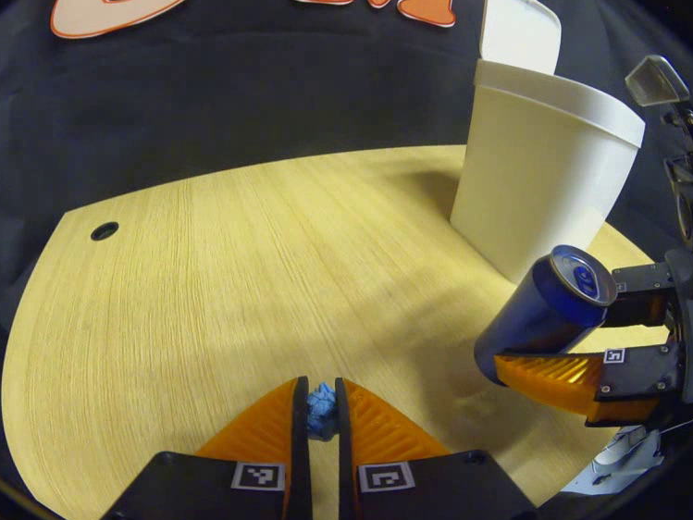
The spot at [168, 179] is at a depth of 46.0 cm.
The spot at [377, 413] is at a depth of 10.2 cm.
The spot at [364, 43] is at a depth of 38.6 cm.
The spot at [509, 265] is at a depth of 30.8 cm.
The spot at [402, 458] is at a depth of 7.1 cm.
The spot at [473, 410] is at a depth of 19.4 cm.
